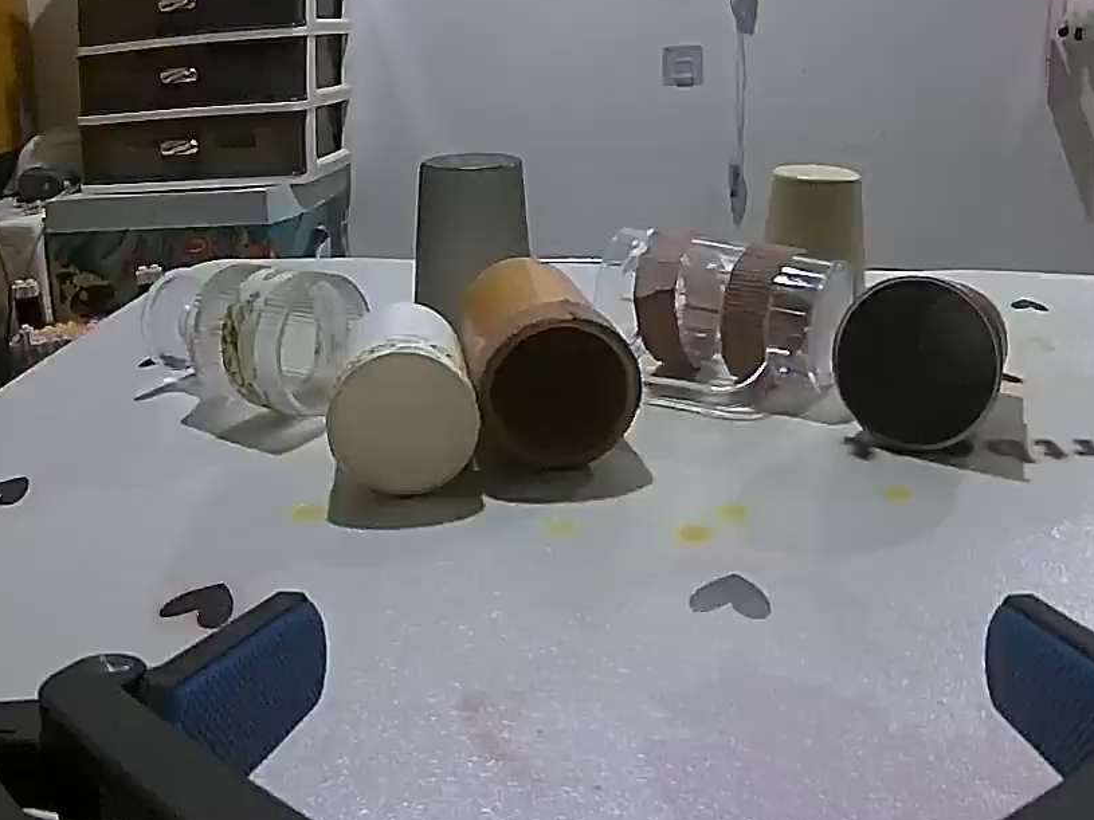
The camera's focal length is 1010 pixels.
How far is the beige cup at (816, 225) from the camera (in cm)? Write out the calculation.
Real size ≈ 5.9 cm
Endpoints: (765, 225), (863, 225)
Apparent size = 863 - 765 = 98 px
Depth = focal length * real size / apparent size = 1010 * 5.9 / 98 = 60.8 cm
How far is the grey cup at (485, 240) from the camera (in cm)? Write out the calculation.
Real size ≈ 6.4 cm
Endpoints: (416, 240), (528, 240)
Apparent size = 528 - 416 = 112 px
Depth = focal length * real size / apparent size = 1010 * 6.4 / 112 = 57.7 cm
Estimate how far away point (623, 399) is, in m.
0.44
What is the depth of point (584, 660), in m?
0.31
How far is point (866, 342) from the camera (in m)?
0.47
